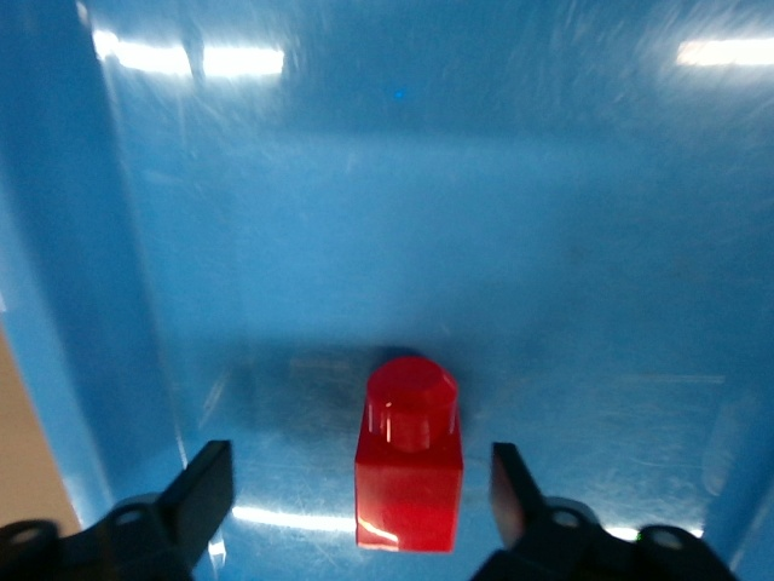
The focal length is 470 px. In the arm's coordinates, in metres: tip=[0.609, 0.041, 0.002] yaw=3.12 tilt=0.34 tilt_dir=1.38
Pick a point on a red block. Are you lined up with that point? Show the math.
Red block: pixel (409, 471)
Going straight down, the gripper lands at: (361, 473)
Error right in the picture: about 0.018 m
Error up in the picture: about 0.022 m
Picture right, in the arm's axes = (cos(yaw), sin(yaw)) = (cos(3.12), sin(3.12)) = (-1.000, 0.022)
Picture up, in the arm's axes = (-sin(yaw), cos(yaw)) = (-0.022, -1.000)
Move = error right * picture right + error up * picture up = 0.018 * (-1.000, 0.022) + 0.022 * (-0.022, -1.000) = (-0.018, -0.022) m
Target = tip + move = (0.609, 0.041) + (-0.018, -0.022) = (0.591, 0.019) m
Length of the move = sqrt((-0.018)^2 + (-0.022)^2) = 0.028 m
Lined up (within 0.02 m)? 0.028 >= 0.02, so no
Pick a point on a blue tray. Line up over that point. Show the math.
Blue tray: pixel (363, 217)
Going straight down, the gripper lands at: (361, 473)
Error right in the picture: about 0.004 m
Error up in the picture: about 0.090 m
Picture right, in the arm's axes = (cos(yaw), sin(yaw)) = (cos(3.12), sin(3.12)) = (-1.000, 0.022)
Picture up, in the arm's axes = (-sin(yaw), cos(yaw)) = (-0.022, -1.000)
Move = error right * picture right + error up * picture up = 0.004 * (-1.000, 0.022) + 0.090 * (-0.022, -1.000) = (-0.006, -0.090) m
Target = tip + move = (0.609, 0.041) + (-0.006, -0.090) = (0.603, -0.049) m
Length of the move = sqrt((-0.006)^2 + (-0.090)^2) = 0.090 m
Lined up before moving (within 0.02 m)? 0.090 >= 0.02, so no
